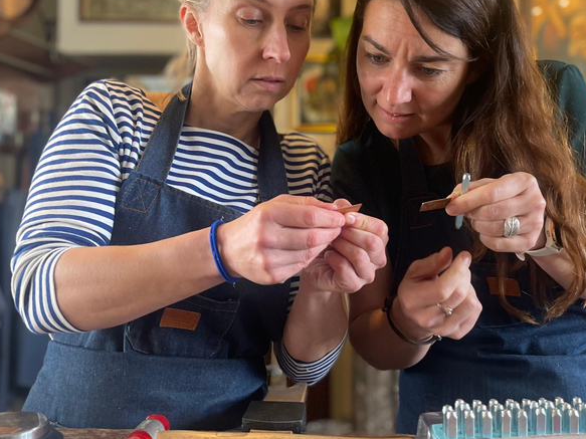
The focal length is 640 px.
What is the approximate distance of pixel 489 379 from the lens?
1.21 meters

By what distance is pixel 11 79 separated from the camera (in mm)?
3147

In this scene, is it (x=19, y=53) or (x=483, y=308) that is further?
(x=19, y=53)

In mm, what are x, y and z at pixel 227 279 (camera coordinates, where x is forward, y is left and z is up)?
(922, 94, -87)

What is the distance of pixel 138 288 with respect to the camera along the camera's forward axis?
0.93m

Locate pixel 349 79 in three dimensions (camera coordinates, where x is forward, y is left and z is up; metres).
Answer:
(1.38, -0.12, 0.30)

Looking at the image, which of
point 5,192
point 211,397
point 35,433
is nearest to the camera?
point 35,433

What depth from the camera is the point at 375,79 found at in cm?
120

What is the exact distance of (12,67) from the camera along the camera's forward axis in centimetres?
315

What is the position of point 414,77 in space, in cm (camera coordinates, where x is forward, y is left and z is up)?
(117, -22, 26)

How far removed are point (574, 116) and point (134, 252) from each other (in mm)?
886

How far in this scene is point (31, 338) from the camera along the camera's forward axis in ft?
9.36

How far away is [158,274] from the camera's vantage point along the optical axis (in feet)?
3.03

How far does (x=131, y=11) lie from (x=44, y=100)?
0.65 metres

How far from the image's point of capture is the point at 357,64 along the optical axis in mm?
1285

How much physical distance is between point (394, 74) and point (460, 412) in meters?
0.63

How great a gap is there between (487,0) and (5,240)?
242 centimetres

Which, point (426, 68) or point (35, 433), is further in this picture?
point (426, 68)

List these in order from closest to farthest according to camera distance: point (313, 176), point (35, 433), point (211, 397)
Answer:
point (35, 433), point (211, 397), point (313, 176)

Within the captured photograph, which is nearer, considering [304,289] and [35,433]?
[35,433]

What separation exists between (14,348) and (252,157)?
6.85ft

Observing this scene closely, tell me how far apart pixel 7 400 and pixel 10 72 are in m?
1.54

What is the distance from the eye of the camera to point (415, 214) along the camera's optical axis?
1308 mm
